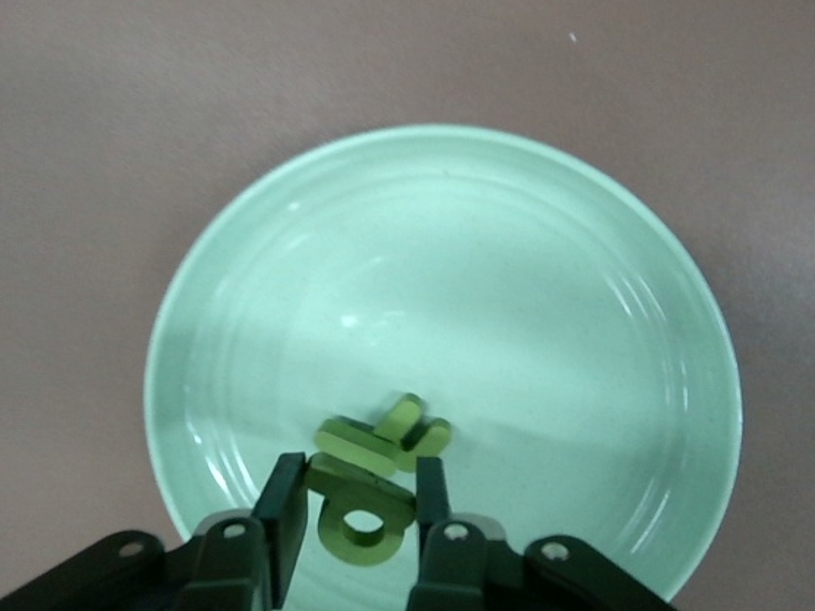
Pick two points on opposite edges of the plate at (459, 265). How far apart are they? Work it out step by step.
Physical size ~ 19.0 cm
Edge pixels: (160, 310), (737, 384)
Apparent size = sqrt((737 - 160)**2 + (384 - 310)**2) = 582 px
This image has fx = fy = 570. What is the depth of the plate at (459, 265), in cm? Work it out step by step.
Depth = focal length * physical size / apparent size = 570 * 19.0 / 582 = 18.6 cm
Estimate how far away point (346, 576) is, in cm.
22.1
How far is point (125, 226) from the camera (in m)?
0.22
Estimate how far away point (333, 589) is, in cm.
22.0
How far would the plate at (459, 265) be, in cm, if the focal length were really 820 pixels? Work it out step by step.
Depth = focal length * physical size / apparent size = 820 * 19.0 / 582 = 26.8 cm
